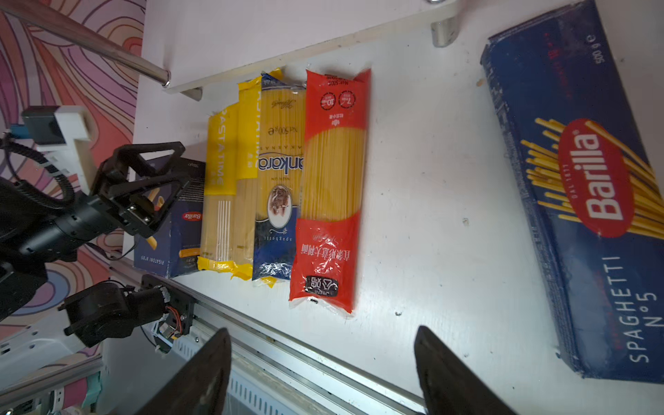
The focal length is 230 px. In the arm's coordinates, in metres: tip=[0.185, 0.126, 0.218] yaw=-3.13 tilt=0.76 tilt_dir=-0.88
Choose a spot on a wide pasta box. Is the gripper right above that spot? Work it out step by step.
Wide pasta box: at (593, 205)
Spot straight below the gripper: (406, 268)
Error right in the image ≈ 0.141 m
Error up in the image ≈ 0.057 m
Image right, in the arm's axes = (cos(yaw), sin(yaw)) = (cos(-3.13), sin(-3.13)) = (-1.000, -0.012)
Image up, in the arm's axes = (-sin(yaw), cos(yaw)) = (0.012, -1.000)
Move = error right × image right + error up × image up = 0.141 × (-1.000, -0.012) + 0.057 × (0.012, -1.000) = (-0.140, -0.059) m
New position = tip + move = (0.185, 0.126) + (-0.140, -0.059) = (0.045, 0.067) m
Length of the move = √((-0.140)² + (-0.059)²) = 0.152 m
Lined up (within 0.02 m)? 0.152 ≥ 0.02, so no
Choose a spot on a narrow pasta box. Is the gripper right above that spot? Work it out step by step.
Narrow pasta box: at (164, 254)
Spot straight below the gripper: (406, 268)
Error right in the image ≈ -0.380 m
Error up in the image ≈ 0.005 m
Image right, in the arm's axes = (cos(yaw), sin(yaw)) = (cos(-3.13), sin(-3.13)) = (-1.000, -0.012)
Image up, in the arm's axes = (-sin(yaw), cos(yaw)) = (0.012, -1.000)
Move = error right × image right + error up × image up = -0.380 × (-1.000, -0.012) + 0.005 × (0.012, -1.000) = (0.380, 0.000) m
New position = tip + move = (0.185, 0.126) + (0.380, 0.000) = (0.565, 0.126) m
Length of the move = √(0.380² + 0.000²) = 0.380 m
Lined up (within 0.02 m)? 0.380 ≥ 0.02, so no
